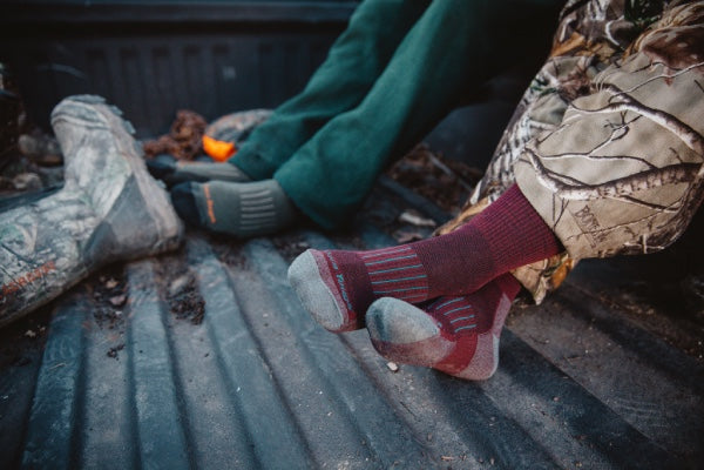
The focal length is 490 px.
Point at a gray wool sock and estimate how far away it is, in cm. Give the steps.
Location: (235, 207)
Endpoints: (171, 199), (296, 213)
Size in the image = √((296 - 171)² + (213 - 199)²) = 126 px
True size ≈ 22.0 cm
Distance from the camera = focal length × true size / size in the image = 490 × 22.0 / 126 = 85.6 cm
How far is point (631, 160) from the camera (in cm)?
47.6
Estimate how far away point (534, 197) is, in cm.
53.2
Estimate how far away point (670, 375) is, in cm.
65.1
